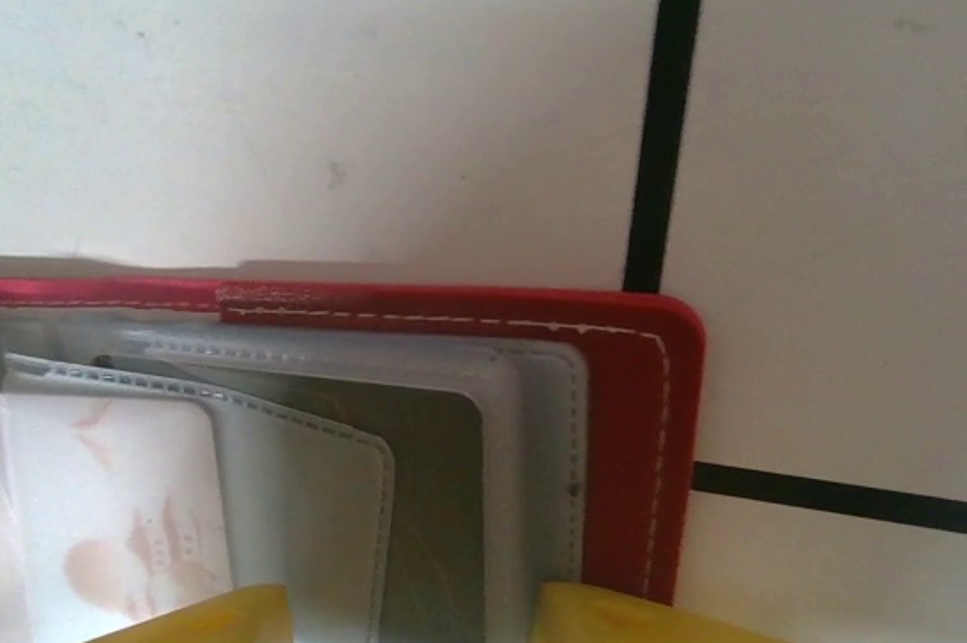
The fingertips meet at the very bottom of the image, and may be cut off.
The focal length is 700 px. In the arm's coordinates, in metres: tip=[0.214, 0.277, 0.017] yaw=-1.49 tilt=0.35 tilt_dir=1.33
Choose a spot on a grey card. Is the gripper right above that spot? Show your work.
Grey card: at (437, 516)
Where the gripper would land: (416, 620)
Error right in the image ≈ 0.005 m
Error up in the image ≈ 0.021 m
Image right, in the arm's axes = (cos(yaw), sin(yaw)) = (cos(-1.49), sin(-1.49)) = (0.081, -0.997)
Image up, in the arm's axes = (-sin(yaw), cos(yaw)) = (0.997, 0.081)
Move = error right × image right + error up × image up = 0.005 × (0.081, -0.997) + 0.021 × (0.997, 0.081) = (0.021, -0.003) m
New position = tip + move = (0.214, 0.277) + (0.021, -0.003) = (0.235, 0.274) m
Distance to move = √(0.021² + (-0.003)²) = 0.021 m
Lined up (within 0.02 m)? 0.021 ≥ 0.02, so no
